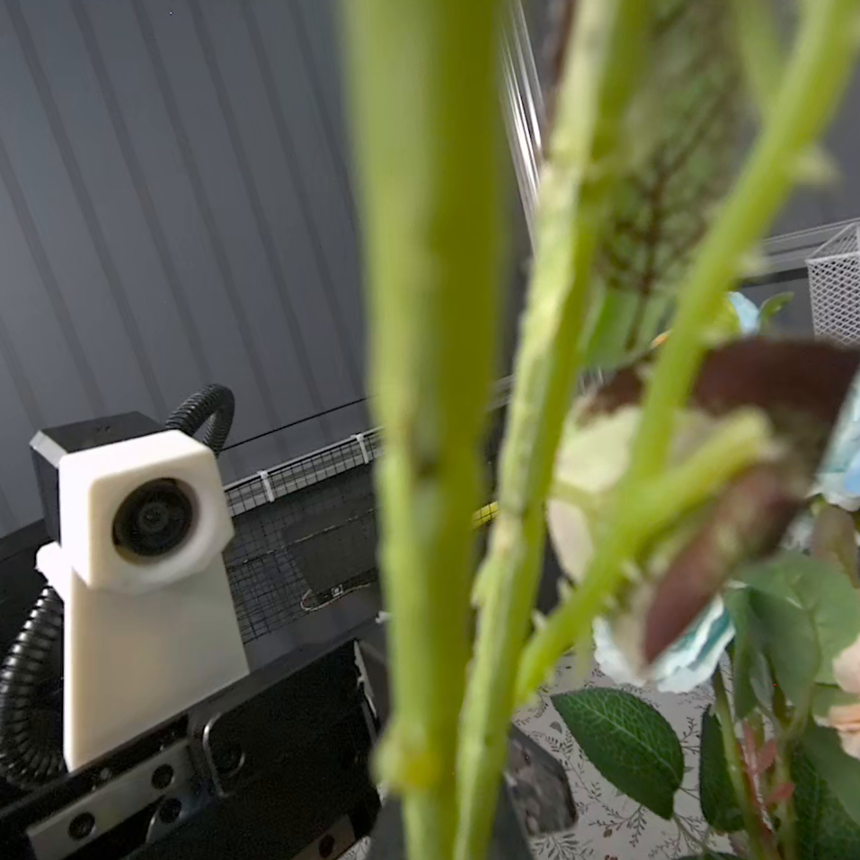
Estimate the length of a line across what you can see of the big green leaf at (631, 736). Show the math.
Actual size ≈ 2.8 cm
Opposite edges: (598, 770), (657, 711)
Size in pixels = √((657 - 598)² + (770 - 711)²) = 83 px
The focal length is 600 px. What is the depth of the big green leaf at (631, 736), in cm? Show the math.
Distance from the camera = focal length · actual size / size in pixels = 600 · 2.8 / 83 = 20.2 cm
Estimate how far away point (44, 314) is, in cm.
62.2
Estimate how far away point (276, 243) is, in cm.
71.8
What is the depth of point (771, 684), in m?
0.188
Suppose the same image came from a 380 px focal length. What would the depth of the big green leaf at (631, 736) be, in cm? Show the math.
Distance from the camera = focal length · actual size / size in pixels = 380 · 2.8 / 83 = 12.8 cm
